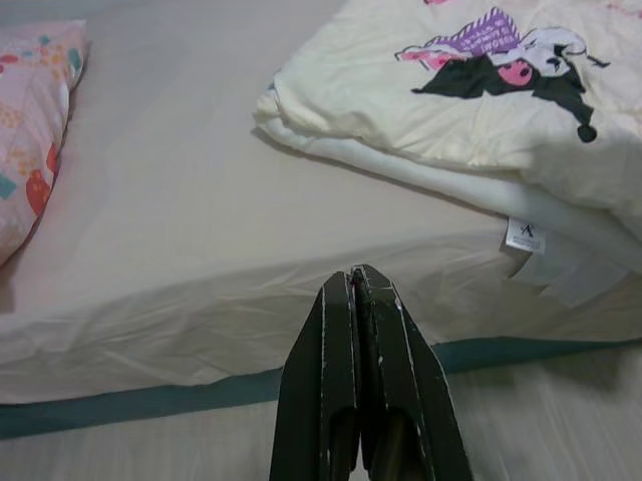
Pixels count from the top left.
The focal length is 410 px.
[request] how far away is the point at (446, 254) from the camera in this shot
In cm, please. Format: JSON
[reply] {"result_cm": 44.9}
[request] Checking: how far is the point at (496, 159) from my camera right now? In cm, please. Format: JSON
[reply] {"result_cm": 41.7}
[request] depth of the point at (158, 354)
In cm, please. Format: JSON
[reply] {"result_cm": 55.1}
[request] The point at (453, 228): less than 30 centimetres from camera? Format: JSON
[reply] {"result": false}
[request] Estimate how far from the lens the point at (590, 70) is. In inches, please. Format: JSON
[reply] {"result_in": 19.6}
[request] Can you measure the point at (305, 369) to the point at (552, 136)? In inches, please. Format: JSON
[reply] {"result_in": 17.0}
